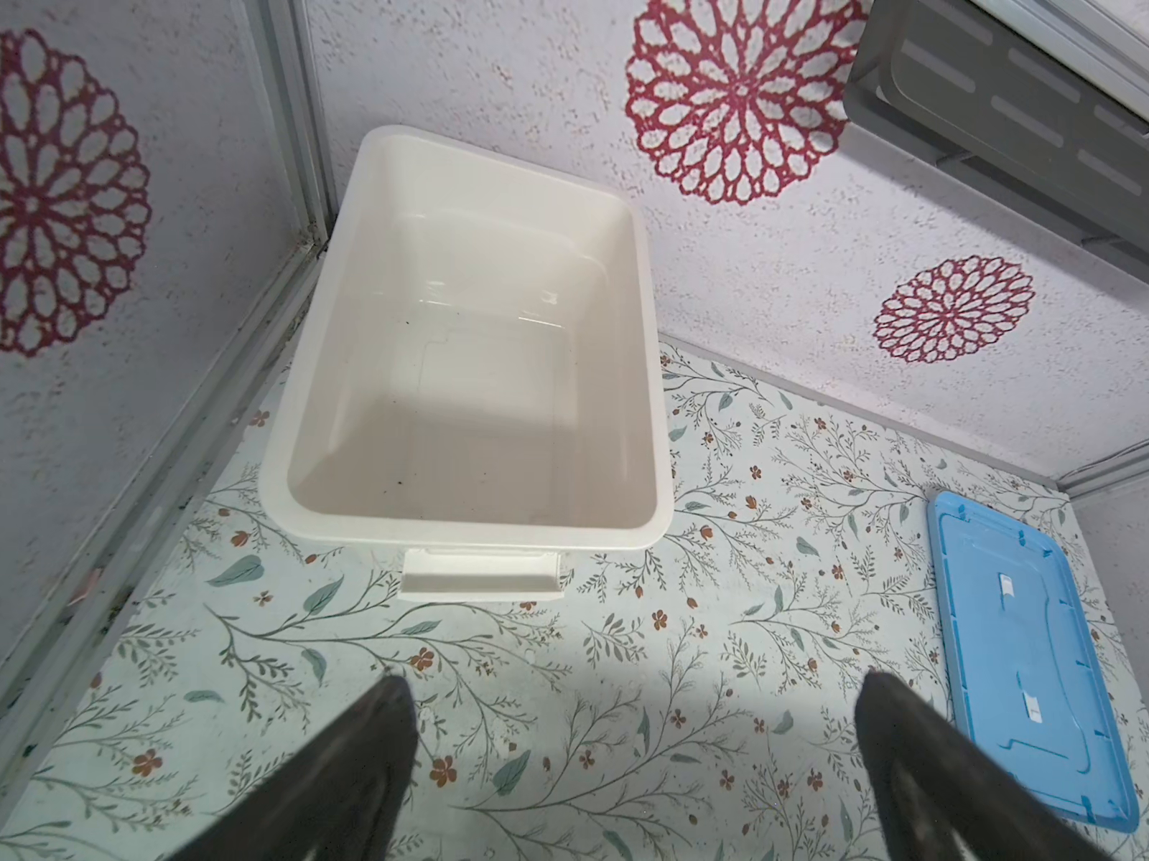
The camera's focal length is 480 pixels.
<question>real length of the white tub (cm)? Format: JSON</question>
<answer>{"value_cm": 35}</answer>
<question>Estimate the distance between the camera and the blue lid. In cm, please. Format: JSON</question>
<answer>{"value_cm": 58}</answer>
<question>what depth is the white tub at
In cm, please. Format: JSON</question>
<answer>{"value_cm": 48}</answer>
